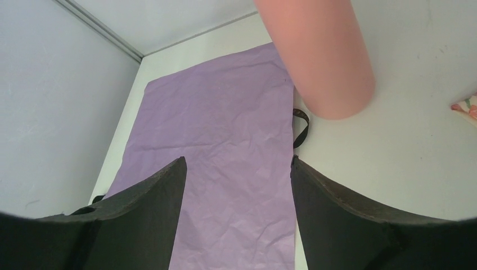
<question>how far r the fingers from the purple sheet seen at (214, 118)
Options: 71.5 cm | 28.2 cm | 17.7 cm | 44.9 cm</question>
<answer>44.9 cm</answer>
